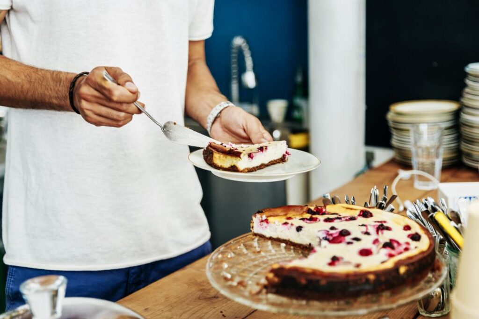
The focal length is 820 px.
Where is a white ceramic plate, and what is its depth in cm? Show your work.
Pixel: (266, 173)
Opposite edges: (194, 165), (320, 163)
Apparent size = sqrt((320 - 194)**2 + (165 - 163)**2) = 126 px
Physical size ~ 18.3 cm
Depth = focal length * physical size / apparent size = 820 * 18.3 / 126 = 119.1 cm
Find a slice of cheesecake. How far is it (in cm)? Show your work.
Pixel: (245, 156)
Opposite edges: (204, 158), (289, 154)
Apparent size = sqrt((289 - 204)**2 + (158 - 154)**2) = 85 px
Physical size ~ 13.1 cm
Depth = focal length * physical size / apparent size = 820 * 13.1 / 85 = 126.4 cm
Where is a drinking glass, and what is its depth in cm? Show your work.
Pixel: (426, 153)
Opposite edges: (426, 123), (426, 190)
Apparent size = 190 - 123 = 67 px
Physical size ~ 13.5 cm
Depth = focal length * physical size / apparent size = 820 * 13.5 / 67 = 165.2 cm
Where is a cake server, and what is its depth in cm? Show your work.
Pixel: (173, 127)
Opposite edges: (103, 76), (205, 146)
Apparent size = sqrt((205 - 103)**2 + (146 - 76)**2) = 124 px
Physical size ~ 18.6 cm
Depth = focal length * physical size / apparent size = 820 * 18.6 / 124 = 123.0 cm
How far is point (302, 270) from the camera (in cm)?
93.3
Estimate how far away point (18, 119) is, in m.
1.266
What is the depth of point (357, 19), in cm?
208.9
